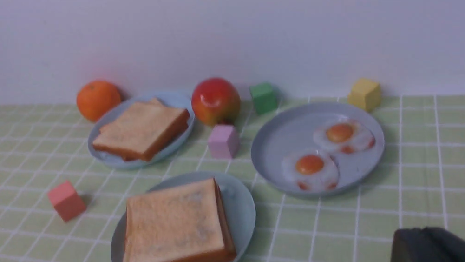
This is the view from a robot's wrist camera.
What displacement of the plate at (284, 136), in camera-frame left/right, up/down and forward/back, would make it coincide with the sandwich at (179, 243)?
Answer:
left: 132 mm / down: 131 mm / back: 163 mm
Given that the plate at (284, 136) won't move, must the salmon block at (65, 200) go left or right to reach it?
Answer:
right
To get to the salmon block at (65, 200), what vertical direction in the photo does the plate at (284, 136) need to move in?
Answer:
down
